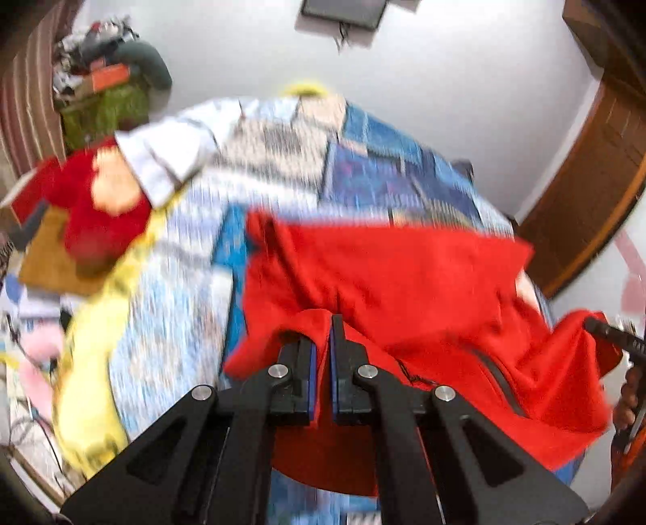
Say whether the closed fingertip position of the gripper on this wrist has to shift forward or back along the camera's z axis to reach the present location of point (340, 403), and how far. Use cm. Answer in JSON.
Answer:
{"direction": "back", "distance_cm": 6.3}

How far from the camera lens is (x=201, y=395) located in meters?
0.062

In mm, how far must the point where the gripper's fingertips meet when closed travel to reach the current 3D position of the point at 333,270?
203

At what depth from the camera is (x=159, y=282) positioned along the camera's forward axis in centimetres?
22.5

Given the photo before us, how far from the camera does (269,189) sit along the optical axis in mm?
425

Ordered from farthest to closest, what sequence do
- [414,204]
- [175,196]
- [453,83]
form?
[453,83]
[414,204]
[175,196]

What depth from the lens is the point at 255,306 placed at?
0.923ft

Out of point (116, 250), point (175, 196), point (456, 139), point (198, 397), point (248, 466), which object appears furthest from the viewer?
point (456, 139)

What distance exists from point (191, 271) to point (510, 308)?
18.73 inches

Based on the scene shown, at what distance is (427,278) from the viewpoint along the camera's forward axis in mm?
331

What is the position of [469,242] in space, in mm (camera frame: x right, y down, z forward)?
(252, -32, 376)

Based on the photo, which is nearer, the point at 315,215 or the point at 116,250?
the point at 116,250

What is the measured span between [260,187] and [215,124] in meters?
0.285

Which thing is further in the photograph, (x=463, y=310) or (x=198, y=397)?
(x=463, y=310)

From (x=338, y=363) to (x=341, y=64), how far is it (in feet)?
4.888

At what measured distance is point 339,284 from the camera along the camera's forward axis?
32.3 cm

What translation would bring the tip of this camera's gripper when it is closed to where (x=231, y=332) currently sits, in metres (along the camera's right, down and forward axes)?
(-0.100, 0.044, 0.119)

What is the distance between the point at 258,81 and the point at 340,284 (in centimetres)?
136.9

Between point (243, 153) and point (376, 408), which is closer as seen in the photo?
point (376, 408)

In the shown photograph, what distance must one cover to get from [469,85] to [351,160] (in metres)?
1.303

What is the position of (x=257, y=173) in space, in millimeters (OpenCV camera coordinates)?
(-126, -168, 442)

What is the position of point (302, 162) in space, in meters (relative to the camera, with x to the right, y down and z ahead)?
(-0.046, -0.211, 0.502)

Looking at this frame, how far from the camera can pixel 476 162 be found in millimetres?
1510

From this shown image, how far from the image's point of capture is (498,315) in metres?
0.306

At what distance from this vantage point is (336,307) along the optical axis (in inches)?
12.20

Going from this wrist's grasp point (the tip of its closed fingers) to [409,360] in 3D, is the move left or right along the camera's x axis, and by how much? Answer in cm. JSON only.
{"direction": "right", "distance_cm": 10.2}
